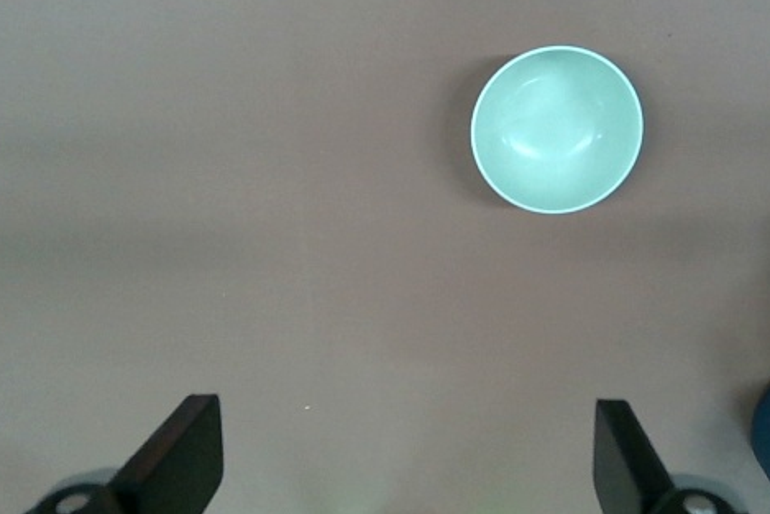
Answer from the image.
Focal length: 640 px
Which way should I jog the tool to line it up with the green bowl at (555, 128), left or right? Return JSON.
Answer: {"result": "right"}
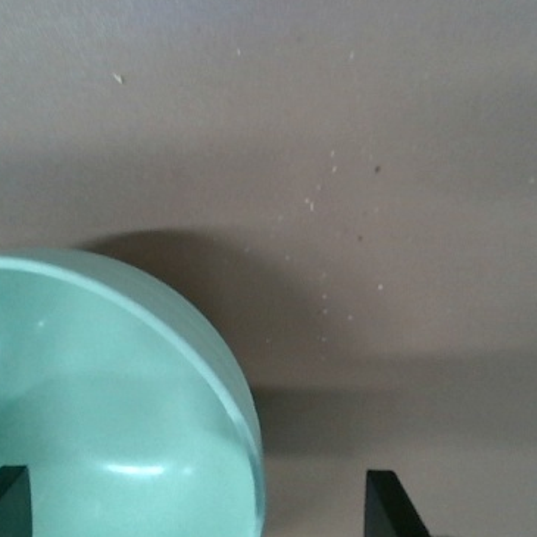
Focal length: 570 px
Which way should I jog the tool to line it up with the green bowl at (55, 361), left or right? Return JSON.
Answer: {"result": "left"}
